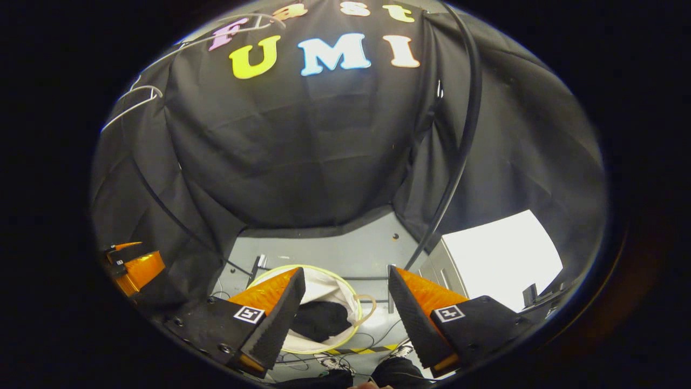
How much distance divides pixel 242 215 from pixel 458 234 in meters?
1.08

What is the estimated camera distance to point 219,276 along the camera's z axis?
2.418ft

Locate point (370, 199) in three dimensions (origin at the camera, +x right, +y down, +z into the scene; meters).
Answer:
(0.132, 0.002, 1.009)

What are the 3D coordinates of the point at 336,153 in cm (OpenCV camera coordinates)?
(-5.3, -24.4, 79.8)

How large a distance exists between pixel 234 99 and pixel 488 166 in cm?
121.7

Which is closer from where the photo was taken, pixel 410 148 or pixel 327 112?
pixel 327 112

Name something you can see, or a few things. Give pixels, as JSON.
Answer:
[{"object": "hamper", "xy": [331, 289]}, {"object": "white cabinet", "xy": [502, 259]}, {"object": "garment", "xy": [322, 320]}]

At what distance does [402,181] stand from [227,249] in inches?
48.22

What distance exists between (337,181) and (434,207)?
54.5 cm

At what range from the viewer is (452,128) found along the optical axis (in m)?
0.64

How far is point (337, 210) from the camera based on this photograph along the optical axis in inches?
38.19

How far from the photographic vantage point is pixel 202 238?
0.68 metres

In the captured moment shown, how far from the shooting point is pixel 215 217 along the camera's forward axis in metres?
0.80

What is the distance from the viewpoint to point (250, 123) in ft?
2.15

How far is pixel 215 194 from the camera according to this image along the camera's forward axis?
0.77 m

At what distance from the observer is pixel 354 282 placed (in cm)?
72.4

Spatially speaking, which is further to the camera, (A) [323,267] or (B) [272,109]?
(A) [323,267]

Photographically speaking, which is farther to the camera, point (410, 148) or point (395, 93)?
point (410, 148)
